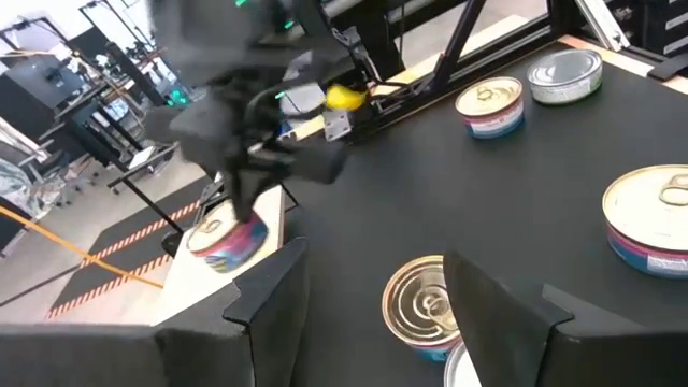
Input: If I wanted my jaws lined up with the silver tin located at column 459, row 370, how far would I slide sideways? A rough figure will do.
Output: From here, 7 centimetres right.
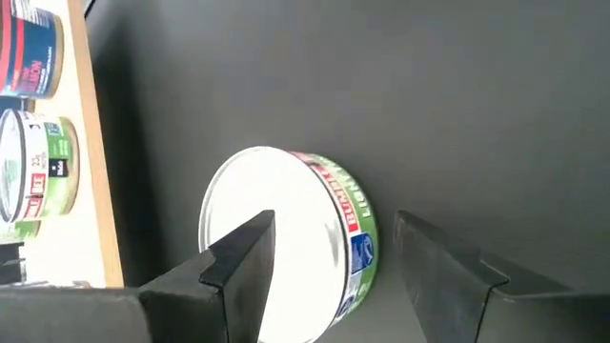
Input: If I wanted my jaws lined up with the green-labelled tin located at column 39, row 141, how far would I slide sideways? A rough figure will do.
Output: From here, 20 centimetres left.
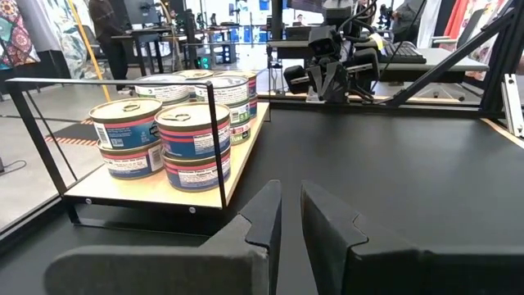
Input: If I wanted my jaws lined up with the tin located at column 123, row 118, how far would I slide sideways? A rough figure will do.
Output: From here, 18 centimetres left.
